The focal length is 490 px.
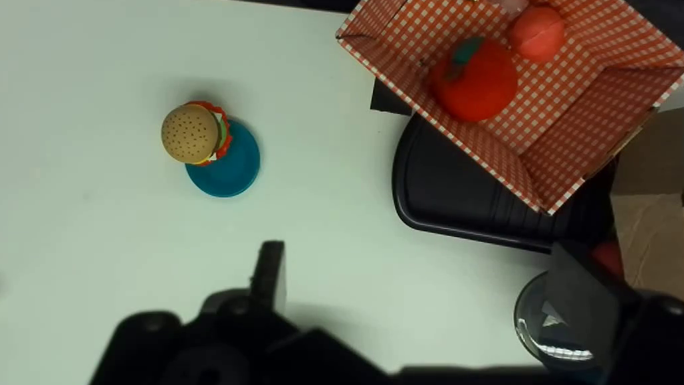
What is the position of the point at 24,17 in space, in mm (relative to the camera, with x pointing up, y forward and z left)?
(226, 619, 411)

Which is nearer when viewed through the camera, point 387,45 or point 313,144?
point 387,45

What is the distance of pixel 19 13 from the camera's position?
2.029 feet

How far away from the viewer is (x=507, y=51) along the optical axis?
538mm

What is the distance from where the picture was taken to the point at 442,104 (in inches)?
20.13

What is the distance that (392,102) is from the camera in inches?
23.68

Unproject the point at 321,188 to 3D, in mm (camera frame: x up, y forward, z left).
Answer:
(5, 631, 27)

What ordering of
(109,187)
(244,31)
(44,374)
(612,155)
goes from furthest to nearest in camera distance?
(44,374), (109,187), (244,31), (612,155)

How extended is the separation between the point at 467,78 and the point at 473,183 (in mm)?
163

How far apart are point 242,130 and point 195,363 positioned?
52.7cm

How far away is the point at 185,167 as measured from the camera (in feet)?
2.08

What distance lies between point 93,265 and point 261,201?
0.872ft

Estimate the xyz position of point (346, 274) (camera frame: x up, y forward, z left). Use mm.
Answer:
(-109, 651, -5)

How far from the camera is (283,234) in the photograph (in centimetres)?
64.8

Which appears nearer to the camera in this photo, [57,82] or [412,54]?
[412,54]

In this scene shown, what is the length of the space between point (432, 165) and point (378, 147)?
7.0 cm

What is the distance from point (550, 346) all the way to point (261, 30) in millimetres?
501

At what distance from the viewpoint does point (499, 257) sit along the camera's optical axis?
0.62 m

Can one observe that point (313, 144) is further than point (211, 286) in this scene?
No

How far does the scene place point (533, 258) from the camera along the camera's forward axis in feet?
2.02

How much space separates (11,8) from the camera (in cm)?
61.8

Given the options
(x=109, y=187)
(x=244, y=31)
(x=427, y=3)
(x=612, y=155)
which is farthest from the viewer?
(x=109, y=187)

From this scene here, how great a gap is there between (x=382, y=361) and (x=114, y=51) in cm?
53.9
